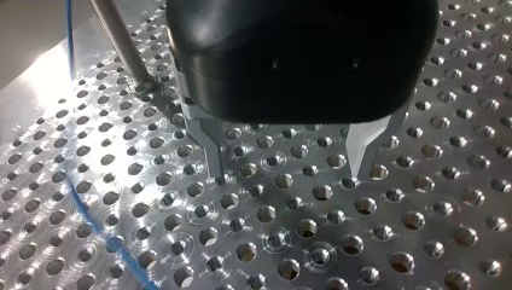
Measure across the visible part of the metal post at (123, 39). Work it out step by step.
True size ≈ 1.1 cm
Edge pixels: (113, 45), (130, 36)
Apparent size = √((130 − 113)² + (45 − 36)²) = 19 px
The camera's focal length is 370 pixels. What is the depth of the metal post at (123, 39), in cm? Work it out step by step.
Distance = focal length × true size / apparent size = 370 × 1.1 / 19 = 21.4 cm
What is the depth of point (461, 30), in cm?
23.0
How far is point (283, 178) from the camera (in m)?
0.183
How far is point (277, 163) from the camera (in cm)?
19.2
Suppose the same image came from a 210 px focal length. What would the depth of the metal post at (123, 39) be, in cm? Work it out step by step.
Distance = focal length × true size / apparent size = 210 × 1.1 / 19 = 12.2 cm
